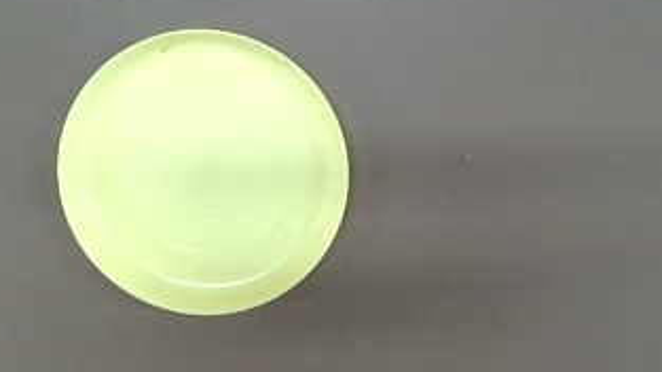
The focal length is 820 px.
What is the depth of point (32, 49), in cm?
52.5
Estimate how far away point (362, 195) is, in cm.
54.3
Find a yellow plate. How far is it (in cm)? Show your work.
Location: (204, 174)
Edge pixels: (58, 173), (350, 173)
Size in pixels = 350 − 58 = 292 px
Actual size ≈ 18.9 cm
Depth = focal length × actual size ÷ size in pixels = 820 × 18.9 ÷ 292 = 53.1 cm
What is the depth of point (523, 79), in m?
0.527
